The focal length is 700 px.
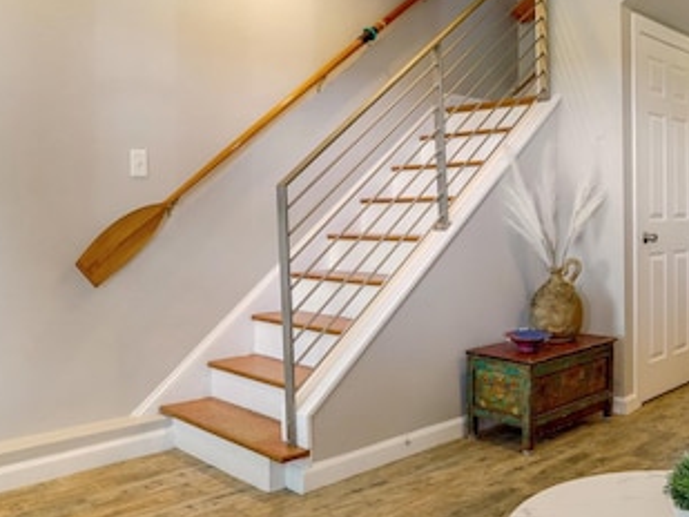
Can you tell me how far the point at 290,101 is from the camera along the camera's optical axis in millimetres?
3650

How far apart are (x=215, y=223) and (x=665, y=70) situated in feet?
8.89

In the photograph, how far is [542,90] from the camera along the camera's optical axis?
389 cm

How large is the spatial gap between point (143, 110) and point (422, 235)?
55.8 inches

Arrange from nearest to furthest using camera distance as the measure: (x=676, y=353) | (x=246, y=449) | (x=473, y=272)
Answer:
(x=246, y=449) → (x=473, y=272) → (x=676, y=353)

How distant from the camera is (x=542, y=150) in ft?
12.4

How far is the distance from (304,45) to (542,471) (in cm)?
247

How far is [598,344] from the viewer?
344 cm

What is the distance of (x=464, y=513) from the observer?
2513mm

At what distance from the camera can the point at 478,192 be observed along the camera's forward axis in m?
3.40

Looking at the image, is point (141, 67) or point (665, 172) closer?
point (141, 67)

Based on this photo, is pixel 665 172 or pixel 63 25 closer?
pixel 63 25

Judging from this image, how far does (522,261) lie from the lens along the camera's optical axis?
12.0 ft

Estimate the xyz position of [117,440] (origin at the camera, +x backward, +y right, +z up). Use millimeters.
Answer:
(-3217, -970, -777)

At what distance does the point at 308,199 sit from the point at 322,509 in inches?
73.2

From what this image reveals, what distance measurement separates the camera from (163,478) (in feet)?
9.83

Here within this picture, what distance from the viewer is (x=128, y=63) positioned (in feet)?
10.5

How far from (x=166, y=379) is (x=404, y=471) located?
48.0 inches

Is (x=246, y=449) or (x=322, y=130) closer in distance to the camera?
(x=246, y=449)

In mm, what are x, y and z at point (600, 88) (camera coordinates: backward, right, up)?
(-3660, 1405, 935)

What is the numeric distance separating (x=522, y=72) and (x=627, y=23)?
1246 millimetres

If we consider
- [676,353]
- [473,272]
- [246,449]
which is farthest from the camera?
[676,353]

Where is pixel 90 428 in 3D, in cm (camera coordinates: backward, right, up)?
(-317, -107, -72)
